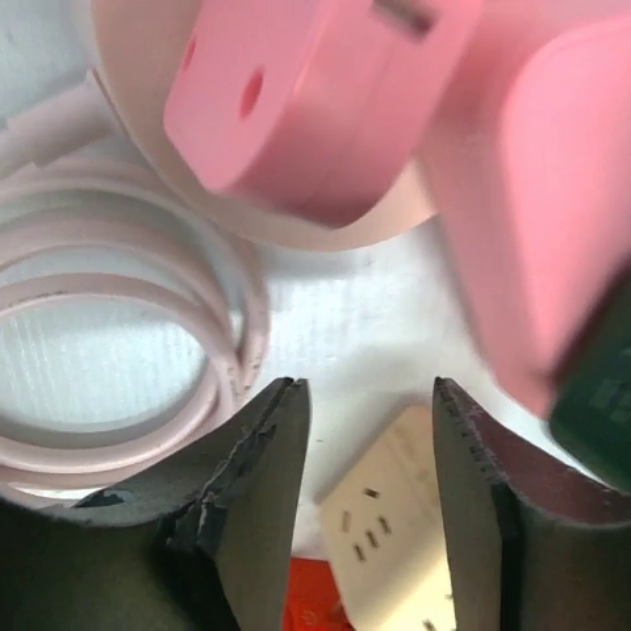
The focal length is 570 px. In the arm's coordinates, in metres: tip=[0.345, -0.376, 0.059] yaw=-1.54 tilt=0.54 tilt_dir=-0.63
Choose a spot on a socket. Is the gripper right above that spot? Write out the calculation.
Socket: pixel (379, 512)
Spot straight below the gripper: (328, 328)
Gap right in the picture: about 0.006 m
Gap up in the picture: about -0.052 m
Picture right, in the arm's axes = (cos(yaw), sin(yaw)) = (cos(-1.54), sin(-1.54)) = (0.031, -1.000)
Picture up, in the arm's axes = (-sin(yaw), cos(yaw)) = (1.000, 0.031)
Move = gap right * picture right + gap up * picture up = 0.006 * (0.031, -1.000) + (-0.052) * (1.000, 0.031) = (-0.052, -0.008) m
Goal = tip + move = (0.345, -0.376) + (-0.052, -0.008) = (0.293, -0.384) m
Length of the move = sqrt((-0.052)^2 + (-0.008)^2) = 0.053 m
Lined up (within 0.02 m)? 0.053 >= 0.02, so no
